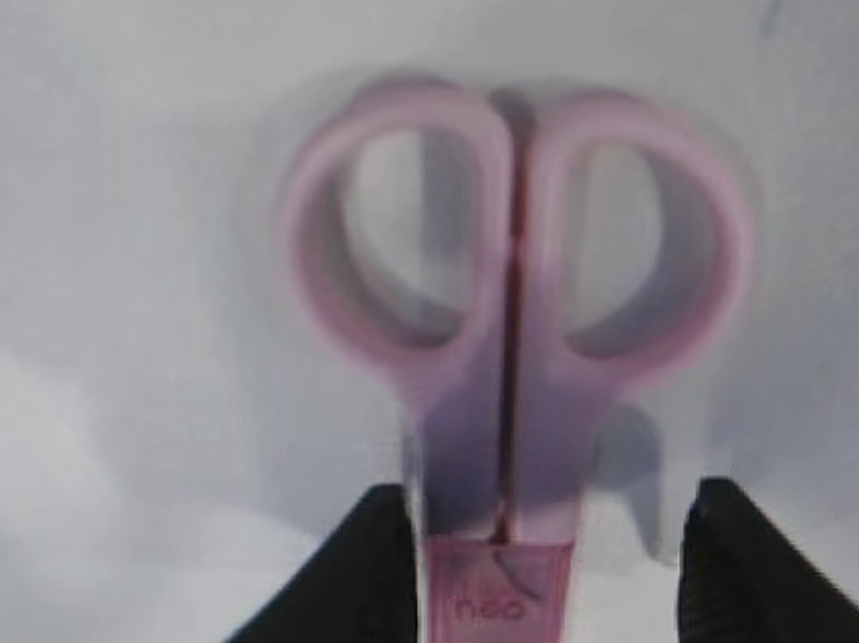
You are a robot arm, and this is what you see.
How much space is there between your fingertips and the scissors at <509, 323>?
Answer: About 24 mm
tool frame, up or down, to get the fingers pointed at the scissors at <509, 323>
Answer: Up
